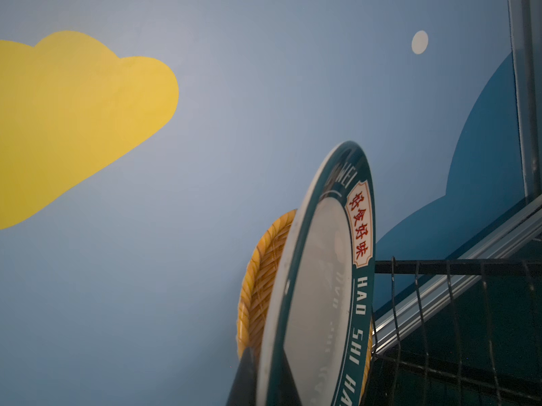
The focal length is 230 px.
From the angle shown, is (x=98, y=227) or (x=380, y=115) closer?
(x=98, y=227)

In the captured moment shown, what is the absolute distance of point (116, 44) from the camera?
0.750 feet

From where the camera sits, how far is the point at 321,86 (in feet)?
0.99

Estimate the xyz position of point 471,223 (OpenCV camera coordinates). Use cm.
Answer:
(36.6, 3.6, 43.6)

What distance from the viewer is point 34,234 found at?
0.23 meters

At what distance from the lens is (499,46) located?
375 millimetres

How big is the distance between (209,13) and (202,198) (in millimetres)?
181

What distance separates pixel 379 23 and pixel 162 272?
15.68 inches

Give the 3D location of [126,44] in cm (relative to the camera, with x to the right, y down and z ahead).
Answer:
(-14.3, -14.5, 23.1)

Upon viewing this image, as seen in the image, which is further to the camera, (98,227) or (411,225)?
(411,225)

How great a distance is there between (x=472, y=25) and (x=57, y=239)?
58.8cm

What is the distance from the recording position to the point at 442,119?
1.214ft

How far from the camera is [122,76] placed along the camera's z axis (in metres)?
0.23

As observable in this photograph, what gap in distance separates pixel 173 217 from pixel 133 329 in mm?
152

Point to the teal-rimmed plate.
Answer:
(319,281)

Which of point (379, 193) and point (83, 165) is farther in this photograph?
point (379, 193)

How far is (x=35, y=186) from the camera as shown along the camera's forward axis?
0.23 meters

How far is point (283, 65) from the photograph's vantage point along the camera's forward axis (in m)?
0.28
